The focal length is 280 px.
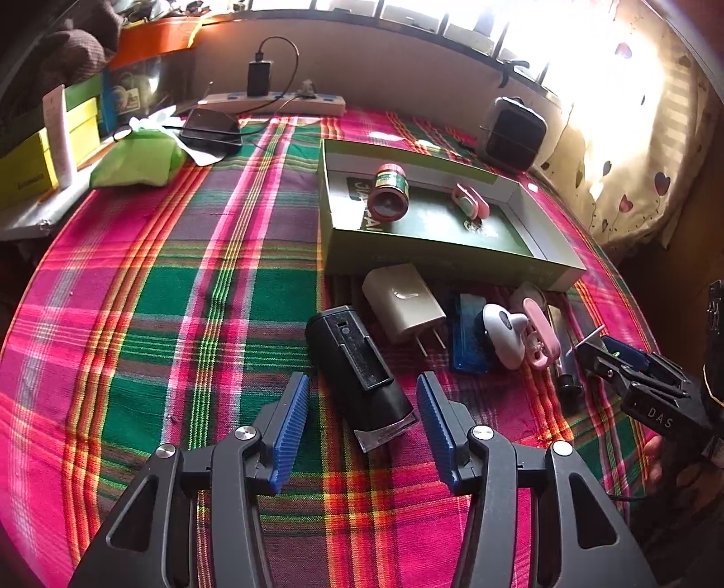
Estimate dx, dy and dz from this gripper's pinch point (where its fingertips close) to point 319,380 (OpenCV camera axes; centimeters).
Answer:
(-2.0, 0.0, -0.1)

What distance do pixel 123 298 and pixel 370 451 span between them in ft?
0.547

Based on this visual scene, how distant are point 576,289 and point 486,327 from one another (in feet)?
0.628

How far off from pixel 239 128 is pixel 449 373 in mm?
359

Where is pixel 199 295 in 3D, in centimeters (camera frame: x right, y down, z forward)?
(-9.3, -0.7, 14.1)

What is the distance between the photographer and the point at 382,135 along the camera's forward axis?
0.361m

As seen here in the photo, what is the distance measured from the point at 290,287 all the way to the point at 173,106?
0.964 ft

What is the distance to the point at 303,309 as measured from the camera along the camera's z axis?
152 millimetres

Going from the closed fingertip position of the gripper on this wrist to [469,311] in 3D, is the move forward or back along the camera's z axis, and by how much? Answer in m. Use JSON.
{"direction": "forward", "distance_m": 0.029}

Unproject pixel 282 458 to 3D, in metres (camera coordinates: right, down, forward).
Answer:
(-0.023, 0.045, 0.072)

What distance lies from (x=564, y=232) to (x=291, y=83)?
591 millimetres

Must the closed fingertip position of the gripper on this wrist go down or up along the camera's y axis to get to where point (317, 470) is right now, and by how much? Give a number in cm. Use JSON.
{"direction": "down", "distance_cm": 3.5}

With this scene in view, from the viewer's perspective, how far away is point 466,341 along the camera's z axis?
0.146m

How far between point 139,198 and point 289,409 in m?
0.242

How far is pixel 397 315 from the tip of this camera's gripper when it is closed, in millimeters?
37

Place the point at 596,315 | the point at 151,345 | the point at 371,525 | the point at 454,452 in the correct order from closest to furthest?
1. the point at 454,452
2. the point at 371,525
3. the point at 151,345
4. the point at 596,315

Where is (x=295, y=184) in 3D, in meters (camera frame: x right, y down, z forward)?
(-0.058, -0.109, 0.226)

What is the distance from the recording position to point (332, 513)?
9.4 centimetres

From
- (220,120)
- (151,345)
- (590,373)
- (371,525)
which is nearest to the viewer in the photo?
(371,525)

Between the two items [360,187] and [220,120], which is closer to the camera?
[360,187]

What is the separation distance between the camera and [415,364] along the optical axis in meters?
0.146

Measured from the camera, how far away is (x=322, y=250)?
178 mm

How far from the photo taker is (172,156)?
0.584 feet

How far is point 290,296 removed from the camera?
155 millimetres

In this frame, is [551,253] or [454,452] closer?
[454,452]

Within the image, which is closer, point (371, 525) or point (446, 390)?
point (371, 525)

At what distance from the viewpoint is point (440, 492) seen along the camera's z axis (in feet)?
0.348
